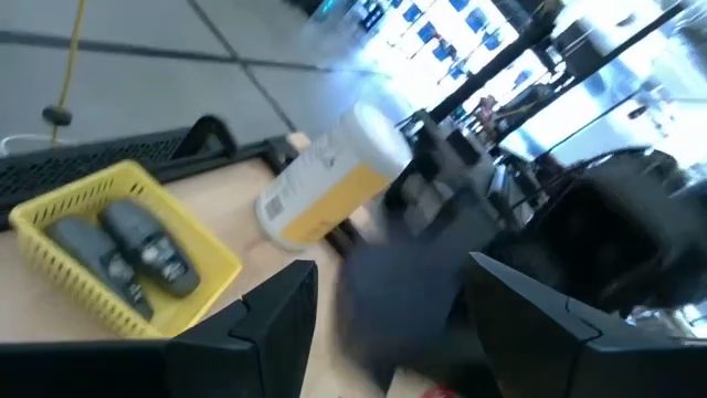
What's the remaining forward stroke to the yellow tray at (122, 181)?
The along-axis distance from the fingertips to the yellow tray works out to 228 mm.
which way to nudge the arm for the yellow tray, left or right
For alignment with the yellow tray, the direction of travel is left.
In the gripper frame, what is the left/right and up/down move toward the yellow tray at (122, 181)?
The sideways and vertical offset from the gripper's axis to the yellow tray at (122, 181) is 235 mm left and 41 mm down.
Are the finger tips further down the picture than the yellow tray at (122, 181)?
Yes.
